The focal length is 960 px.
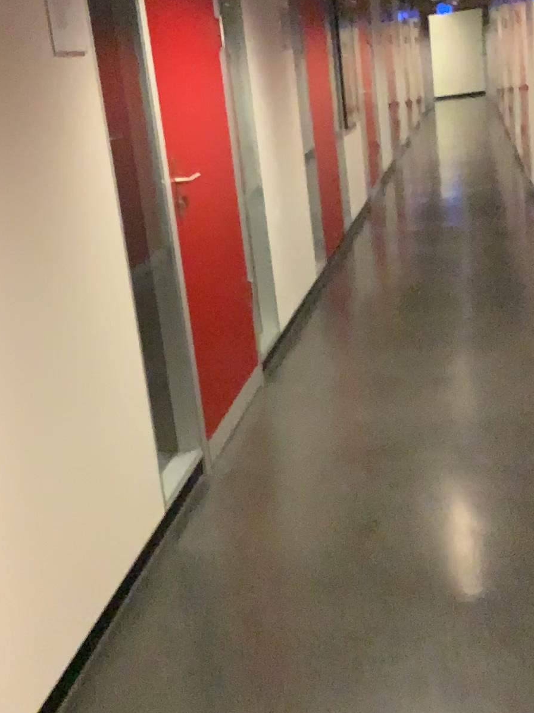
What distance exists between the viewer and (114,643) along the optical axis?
2511 millimetres

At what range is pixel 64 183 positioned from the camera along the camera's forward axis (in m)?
2.41

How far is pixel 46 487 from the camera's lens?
7.32ft

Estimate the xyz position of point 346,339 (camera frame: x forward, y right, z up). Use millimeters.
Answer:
(4831, 397, 87)

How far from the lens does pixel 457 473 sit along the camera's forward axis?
3242 mm

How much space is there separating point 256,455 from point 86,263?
1343 mm

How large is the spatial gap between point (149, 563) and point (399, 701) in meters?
0.98

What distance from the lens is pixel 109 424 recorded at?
260 cm

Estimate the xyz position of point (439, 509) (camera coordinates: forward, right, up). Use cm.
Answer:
(301, 53, -47)

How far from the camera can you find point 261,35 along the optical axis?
467 centimetres

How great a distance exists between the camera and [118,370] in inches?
106

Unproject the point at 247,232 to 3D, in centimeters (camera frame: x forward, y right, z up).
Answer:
(437, -9, 57)

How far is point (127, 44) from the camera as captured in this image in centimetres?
307

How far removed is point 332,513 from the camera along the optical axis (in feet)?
10.1

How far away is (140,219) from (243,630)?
135 cm
